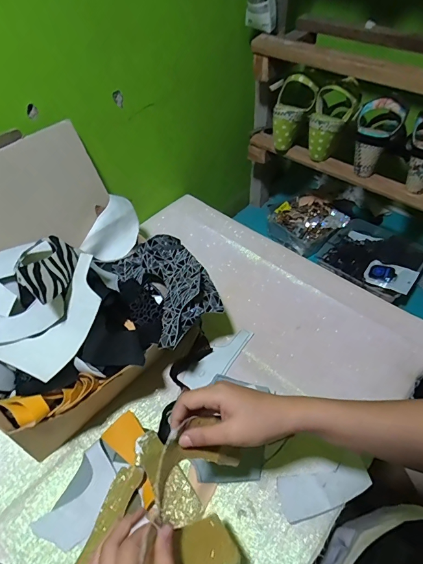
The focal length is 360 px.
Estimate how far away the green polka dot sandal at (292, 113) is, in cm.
75.4
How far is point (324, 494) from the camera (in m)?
0.470
